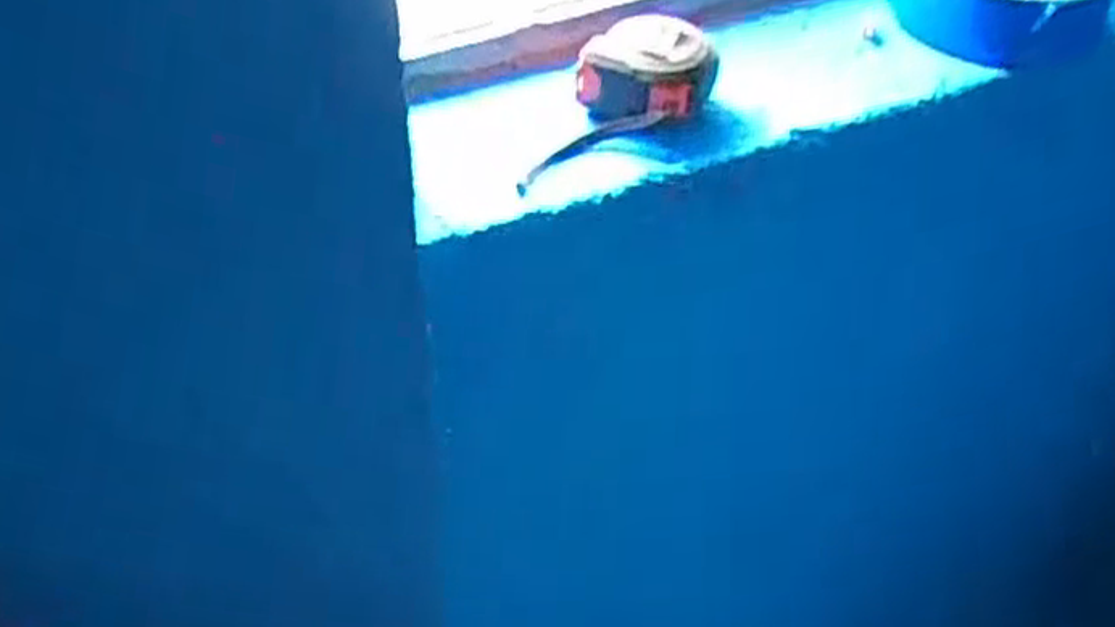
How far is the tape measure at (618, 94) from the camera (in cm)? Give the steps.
Edges: (520, 177), (715, 86)
Physical size ≈ 11.7 cm
Size in the image = √((715 - 520)² + (177 - 86)²) = 215 px
Focal length ≈ 1120 px
Depth = focal length × physical size / size in the image = 1120 × 11.7 / 215 = 60.9 cm
